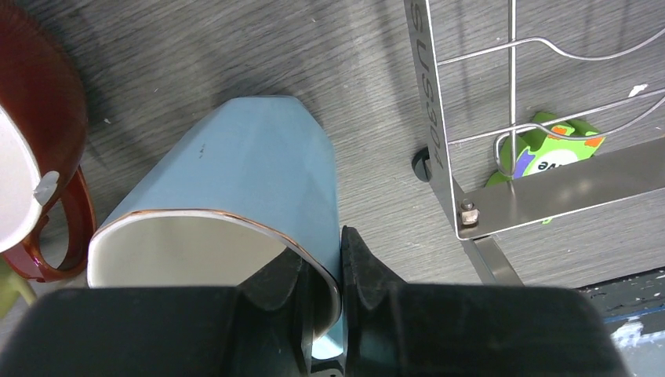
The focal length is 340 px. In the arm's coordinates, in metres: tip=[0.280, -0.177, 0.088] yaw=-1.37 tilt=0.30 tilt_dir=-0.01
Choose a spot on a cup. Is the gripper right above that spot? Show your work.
Cup: at (42, 94)
Spot straight below the gripper: (326, 231)
Offset right in the image ≈ -0.102 m
Offset up in the image ≈ 0.060 m
Image right, in the arm's axes = (cos(yaw), sin(yaw)) = (cos(-1.37), sin(-1.37)) = (0.199, -0.980)
Image up, in the arm's axes = (-sin(yaw), cos(yaw)) = (0.980, 0.199)
Move = offset right × image right + offset up × image up = -0.102 × (0.199, -0.980) + 0.060 × (0.980, 0.199) = (0.039, 0.112) m
New position = tip + move = (0.280, -0.177) + (0.039, 0.112) = (0.319, -0.065) m
Length of the move = √(0.039² + 0.112²) = 0.119 m
Lined up (within 0.02 m)? 0.119 ≥ 0.02, so no
